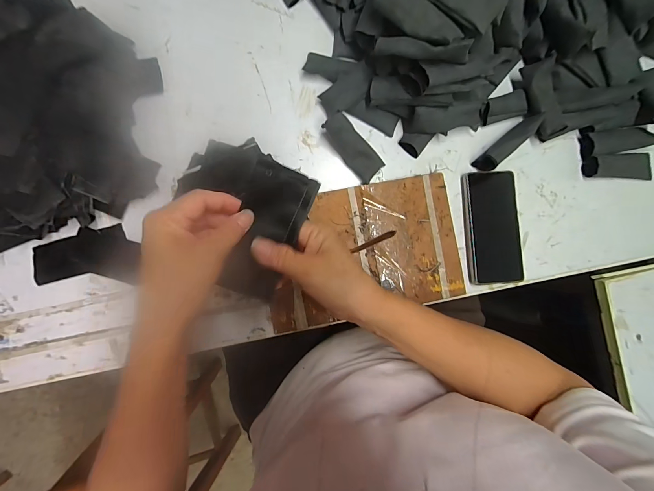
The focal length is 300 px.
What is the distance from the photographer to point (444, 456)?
0.214m

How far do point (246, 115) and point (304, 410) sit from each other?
378mm

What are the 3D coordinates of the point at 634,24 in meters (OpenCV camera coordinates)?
(0.388, -0.279, 0.385)

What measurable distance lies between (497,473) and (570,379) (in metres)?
0.129

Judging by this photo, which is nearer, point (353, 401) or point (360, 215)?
point (353, 401)

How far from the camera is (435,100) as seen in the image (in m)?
0.385

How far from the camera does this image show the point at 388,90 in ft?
1.289

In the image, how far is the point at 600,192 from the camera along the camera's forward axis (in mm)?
455

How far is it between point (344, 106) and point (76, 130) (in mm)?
332

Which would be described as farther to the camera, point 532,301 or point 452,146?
point 532,301

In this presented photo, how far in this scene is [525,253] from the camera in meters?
0.440

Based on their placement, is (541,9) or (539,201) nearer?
(541,9)

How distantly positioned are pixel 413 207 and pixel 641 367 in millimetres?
404

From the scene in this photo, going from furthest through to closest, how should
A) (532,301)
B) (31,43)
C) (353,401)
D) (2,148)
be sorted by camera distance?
1. (532,301)
2. (31,43)
3. (2,148)
4. (353,401)

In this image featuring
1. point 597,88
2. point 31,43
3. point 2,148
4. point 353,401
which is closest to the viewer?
point 353,401

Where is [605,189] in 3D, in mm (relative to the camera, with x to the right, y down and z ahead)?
(419, -84, 458)

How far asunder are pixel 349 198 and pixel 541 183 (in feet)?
0.968

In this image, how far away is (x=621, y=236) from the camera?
490 millimetres

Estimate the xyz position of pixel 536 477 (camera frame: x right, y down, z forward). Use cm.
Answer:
(13.1, 14.5, 19.1)

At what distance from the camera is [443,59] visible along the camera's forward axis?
0.349 meters

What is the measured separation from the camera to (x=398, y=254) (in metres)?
0.426

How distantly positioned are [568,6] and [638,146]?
0.225 metres

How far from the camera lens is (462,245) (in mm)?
444
